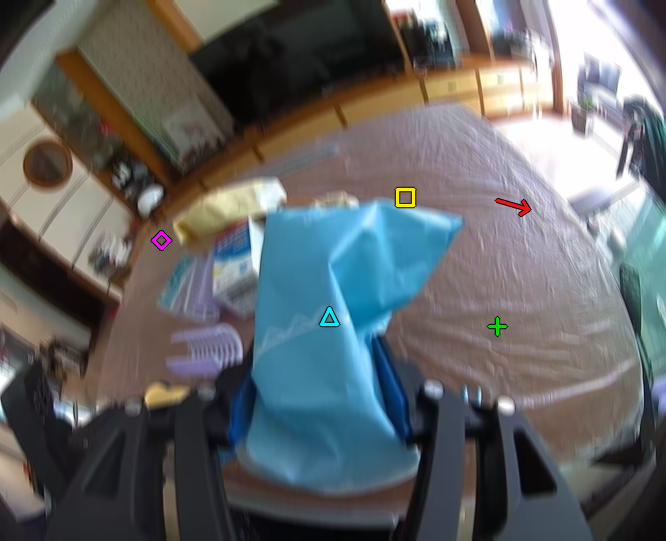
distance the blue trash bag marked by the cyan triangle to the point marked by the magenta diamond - 20 inches
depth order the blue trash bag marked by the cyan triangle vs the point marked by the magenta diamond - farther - the point marked by the magenta diamond
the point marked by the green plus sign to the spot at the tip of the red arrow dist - 5 inches
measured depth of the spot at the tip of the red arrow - 6 inches
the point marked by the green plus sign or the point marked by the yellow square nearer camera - the point marked by the green plus sign
